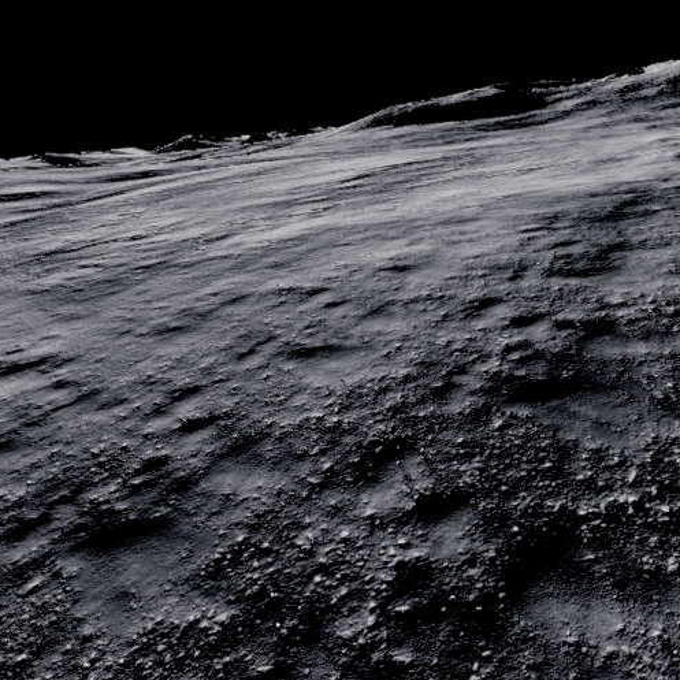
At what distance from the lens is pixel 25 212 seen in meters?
52.1

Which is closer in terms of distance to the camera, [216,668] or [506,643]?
[506,643]

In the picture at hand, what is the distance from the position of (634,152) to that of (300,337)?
76.5ft

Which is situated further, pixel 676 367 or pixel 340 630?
pixel 676 367

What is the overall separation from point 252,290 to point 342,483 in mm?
7491

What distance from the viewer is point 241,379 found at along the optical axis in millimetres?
7984

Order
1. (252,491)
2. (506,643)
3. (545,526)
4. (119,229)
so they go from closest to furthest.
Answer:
(506,643)
(545,526)
(252,491)
(119,229)

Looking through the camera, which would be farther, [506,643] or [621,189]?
[621,189]

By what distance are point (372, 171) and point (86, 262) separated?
775 inches

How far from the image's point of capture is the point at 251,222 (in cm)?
2086

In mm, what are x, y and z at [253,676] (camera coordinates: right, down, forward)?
(-755, 2976, 3795)

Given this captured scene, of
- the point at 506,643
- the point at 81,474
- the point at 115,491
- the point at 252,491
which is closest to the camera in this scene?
the point at 506,643

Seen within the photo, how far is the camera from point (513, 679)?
332 centimetres

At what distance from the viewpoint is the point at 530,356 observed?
6.67 m

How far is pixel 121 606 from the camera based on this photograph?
15.3ft

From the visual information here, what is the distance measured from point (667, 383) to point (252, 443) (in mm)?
5805

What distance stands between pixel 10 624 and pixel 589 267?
1077 centimetres

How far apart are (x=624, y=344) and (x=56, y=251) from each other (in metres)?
26.5

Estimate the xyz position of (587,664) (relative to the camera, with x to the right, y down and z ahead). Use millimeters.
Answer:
(2012, 2635, 3285)

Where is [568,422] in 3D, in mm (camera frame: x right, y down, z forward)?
(2961, 1064, 5405)

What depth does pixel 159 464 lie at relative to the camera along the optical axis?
6458 millimetres

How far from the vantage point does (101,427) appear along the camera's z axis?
7.62 m

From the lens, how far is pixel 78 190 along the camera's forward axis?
65218mm
